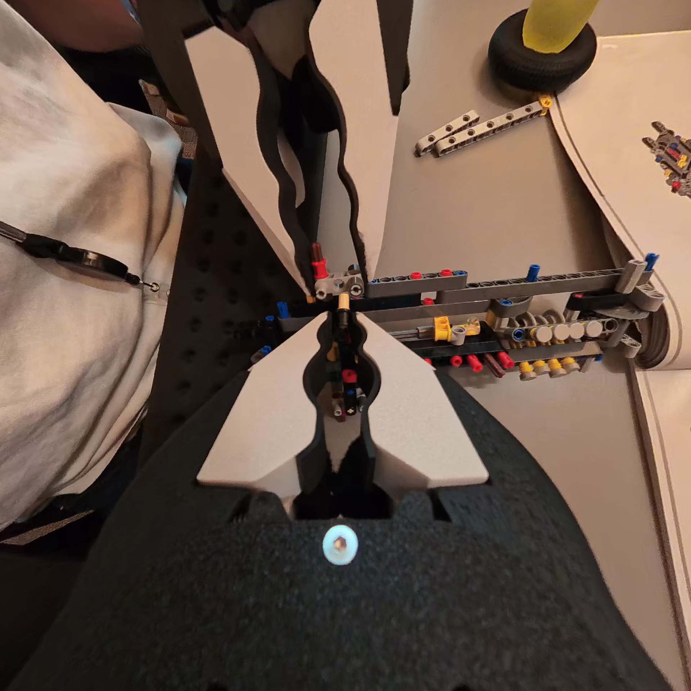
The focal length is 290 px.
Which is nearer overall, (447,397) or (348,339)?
(447,397)

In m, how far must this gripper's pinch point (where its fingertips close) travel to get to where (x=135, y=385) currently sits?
0.186

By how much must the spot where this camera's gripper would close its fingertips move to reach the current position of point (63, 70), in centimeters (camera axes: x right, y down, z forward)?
(-19.3, -17.4, 4.7)

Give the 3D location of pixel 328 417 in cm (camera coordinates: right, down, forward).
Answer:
(-1.2, 5.0, 20.2)

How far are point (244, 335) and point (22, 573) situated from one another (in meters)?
0.243

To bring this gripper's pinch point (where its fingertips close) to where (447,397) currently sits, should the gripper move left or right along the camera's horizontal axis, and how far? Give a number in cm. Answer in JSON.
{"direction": "right", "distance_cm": 3.1}

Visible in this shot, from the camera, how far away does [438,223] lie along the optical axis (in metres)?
0.221

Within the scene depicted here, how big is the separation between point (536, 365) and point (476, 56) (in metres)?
0.266

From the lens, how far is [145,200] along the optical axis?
8.72 inches

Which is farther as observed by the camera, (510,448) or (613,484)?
(613,484)

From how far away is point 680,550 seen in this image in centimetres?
17.5

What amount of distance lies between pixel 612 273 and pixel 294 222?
0.169 m

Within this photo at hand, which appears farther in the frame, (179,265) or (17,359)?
(179,265)

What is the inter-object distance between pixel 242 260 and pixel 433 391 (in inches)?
6.66

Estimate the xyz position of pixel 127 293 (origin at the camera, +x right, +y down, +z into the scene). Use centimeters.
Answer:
(-15.1, -3.6, 20.0)

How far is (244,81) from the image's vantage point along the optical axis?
10.8cm

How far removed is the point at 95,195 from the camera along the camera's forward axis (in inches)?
7.44

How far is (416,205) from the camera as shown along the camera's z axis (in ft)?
0.738

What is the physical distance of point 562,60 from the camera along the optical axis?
0.684ft

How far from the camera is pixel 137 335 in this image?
212 millimetres

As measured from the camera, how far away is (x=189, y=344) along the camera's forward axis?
195 millimetres

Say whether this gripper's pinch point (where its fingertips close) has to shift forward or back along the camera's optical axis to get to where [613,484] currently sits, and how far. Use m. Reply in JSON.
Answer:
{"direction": "forward", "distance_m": 0.032}

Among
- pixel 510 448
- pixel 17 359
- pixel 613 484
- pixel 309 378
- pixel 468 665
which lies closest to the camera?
pixel 468 665

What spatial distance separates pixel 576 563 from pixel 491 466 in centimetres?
2.0

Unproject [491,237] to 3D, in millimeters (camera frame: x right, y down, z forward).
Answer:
(109, -81, 217)

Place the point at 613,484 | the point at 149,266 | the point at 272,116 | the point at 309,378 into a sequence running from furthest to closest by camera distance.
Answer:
1. the point at 149,266
2. the point at 613,484
3. the point at 272,116
4. the point at 309,378

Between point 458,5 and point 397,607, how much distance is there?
0.405m
